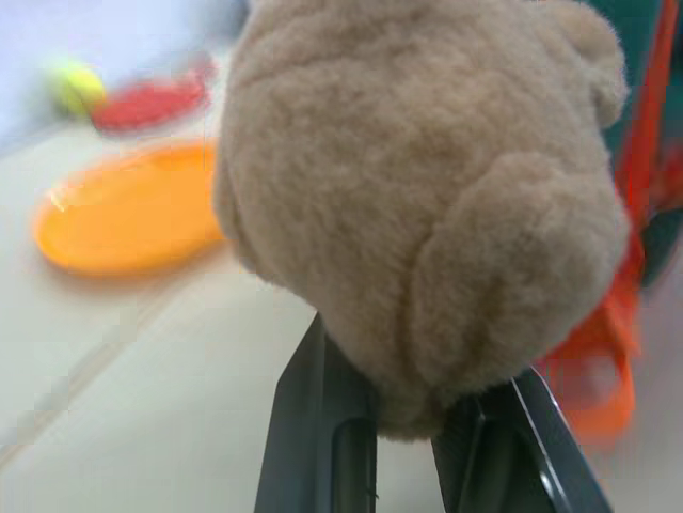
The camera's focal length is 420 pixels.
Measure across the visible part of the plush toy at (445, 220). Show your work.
Physical span ≈ 6.1 cm
Opposite edges: (220, 220), (626, 220)
Span in the image = 626 − 220 = 406 px
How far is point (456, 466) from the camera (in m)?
0.063
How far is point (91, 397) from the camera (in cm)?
24.2
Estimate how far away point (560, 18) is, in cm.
6.8
